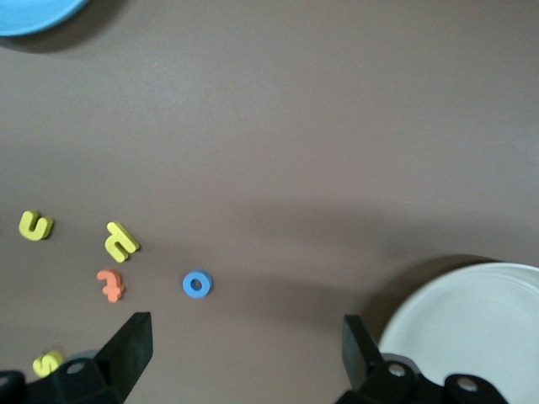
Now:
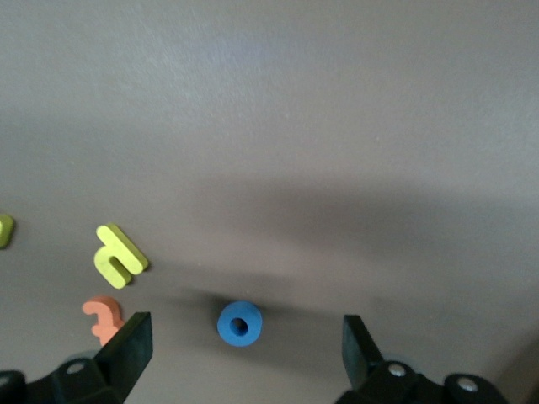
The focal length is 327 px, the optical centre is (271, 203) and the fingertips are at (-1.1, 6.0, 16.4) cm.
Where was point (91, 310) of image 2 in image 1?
[102, 277]
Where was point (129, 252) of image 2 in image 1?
[127, 238]
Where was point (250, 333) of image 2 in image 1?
[203, 289]
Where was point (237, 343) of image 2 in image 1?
[193, 295]
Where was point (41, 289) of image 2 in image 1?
[69, 265]
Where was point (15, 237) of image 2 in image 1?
[53, 231]
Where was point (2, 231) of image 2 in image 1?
[46, 227]
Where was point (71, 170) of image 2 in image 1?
[90, 188]
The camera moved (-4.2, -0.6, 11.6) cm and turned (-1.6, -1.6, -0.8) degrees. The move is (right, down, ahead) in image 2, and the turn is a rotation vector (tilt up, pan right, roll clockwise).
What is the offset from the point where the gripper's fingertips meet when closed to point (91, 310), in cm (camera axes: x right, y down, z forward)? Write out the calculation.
In image 1: (102, 277)
Lens distortion: small
With the camera's turn undone = (102, 277) rotated by (1.6, 1.6, 0.8) degrees = (113, 264)
Parallax in y = 264 - 310 = -46 px
Pixels from centre = 264 - 203 = 61 px
Depth = (focal length × move down - pixels from centre × move ahead) / parallax = (327 × (-0.6) - 61 × 11.6) / (-46) = (-196.2 - 707.6) / (-46) = -903.8 / (-46) = 19.6 cm
Right of the camera ≈ -10.9 cm
Down from the camera ≈ 6.6 cm
From the fingertips = (right, down, depth) - fingertips = (-10.9, 6.6, 19.6) - (-1.1, 6.0, 16.4) = (-9.8, 0.6, 3.2) cm
Would closing now pinch that exact spot? no
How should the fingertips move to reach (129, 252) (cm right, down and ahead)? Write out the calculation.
In image 1: (127, 238)
Lens distortion: small
With the camera's turn undone = (127, 238) rotated by (1.6, 1.6, 0.8) degrees = (138, 227)
Parallax in y = 227 - 252 = -25 px
Pixels from centre = 227 - 203 = 24 px
Depth = (focal length × move down - pixels from centre × move ahead) / parallax = (327 × (-0.6) - 24 × 11.6) / (-25) = (-196.2 - 278.4) / (-25) = -474.6 / (-25) = 19.0 cm
Right of the camera = (x - centre x) × depth / focal length = (129 - 271) × 19.0 / 327 = -8.3 cm
Down from the camera = (y - centre y) × depth / focal length = (252 - 203) × 19.0 / 327 = 2.8 cm
From the fingertips = (right, down, depth) - fingertips = (-8.3, 2.8, 19.0) - (-1.1, 6.0, 16.4) = (-7.2, -3.2, 2.6) cm
Would closing now pinch that exact spot? no
